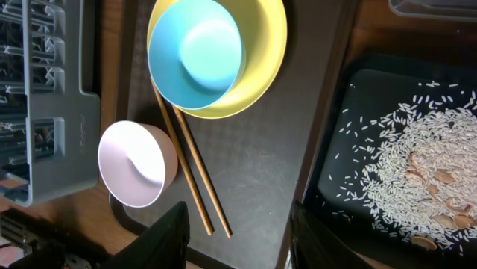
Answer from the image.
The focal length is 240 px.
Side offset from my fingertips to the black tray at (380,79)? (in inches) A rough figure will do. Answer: About 6 inches to the right, I think.
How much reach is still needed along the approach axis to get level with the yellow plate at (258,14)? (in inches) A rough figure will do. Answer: Something like 9 inches.
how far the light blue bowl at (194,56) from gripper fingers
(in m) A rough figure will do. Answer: Distance is 0.26 meters.
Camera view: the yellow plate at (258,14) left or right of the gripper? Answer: That's right.
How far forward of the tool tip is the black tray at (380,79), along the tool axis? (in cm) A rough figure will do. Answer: Roughly 17 centimeters.
